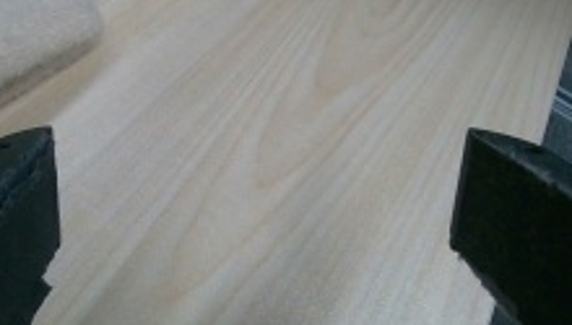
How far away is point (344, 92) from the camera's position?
0.18 meters

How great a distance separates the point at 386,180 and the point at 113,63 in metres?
0.09

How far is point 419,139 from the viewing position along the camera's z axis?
0.18 meters

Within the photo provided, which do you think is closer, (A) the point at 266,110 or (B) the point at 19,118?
(B) the point at 19,118

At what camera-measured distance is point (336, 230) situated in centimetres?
15.4

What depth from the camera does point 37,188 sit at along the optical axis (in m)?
0.08

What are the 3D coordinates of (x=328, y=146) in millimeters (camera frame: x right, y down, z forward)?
(12, -5, 169)

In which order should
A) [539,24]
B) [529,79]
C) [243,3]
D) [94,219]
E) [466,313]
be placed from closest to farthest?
[94,219] < [466,313] < [243,3] < [529,79] < [539,24]

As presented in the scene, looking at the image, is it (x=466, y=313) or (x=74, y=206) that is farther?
(x=466, y=313)

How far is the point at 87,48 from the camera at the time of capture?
0.15m

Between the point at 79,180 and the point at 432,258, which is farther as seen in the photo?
the point at 432,258

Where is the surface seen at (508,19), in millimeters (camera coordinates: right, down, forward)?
(89, -59, 240)

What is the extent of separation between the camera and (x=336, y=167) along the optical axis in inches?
6.53

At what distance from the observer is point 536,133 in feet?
0.67

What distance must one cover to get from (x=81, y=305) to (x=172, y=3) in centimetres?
10.4

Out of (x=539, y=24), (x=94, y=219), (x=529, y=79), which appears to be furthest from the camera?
(x=539, y=24)

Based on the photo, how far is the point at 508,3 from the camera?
246 millimetres

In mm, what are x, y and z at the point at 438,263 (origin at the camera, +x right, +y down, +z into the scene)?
(40, 27, 159)

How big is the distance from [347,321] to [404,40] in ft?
0.36

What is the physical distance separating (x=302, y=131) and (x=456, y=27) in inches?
3.62

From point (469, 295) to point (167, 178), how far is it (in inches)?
3.32

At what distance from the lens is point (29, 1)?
0.14 metres

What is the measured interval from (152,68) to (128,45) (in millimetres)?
11
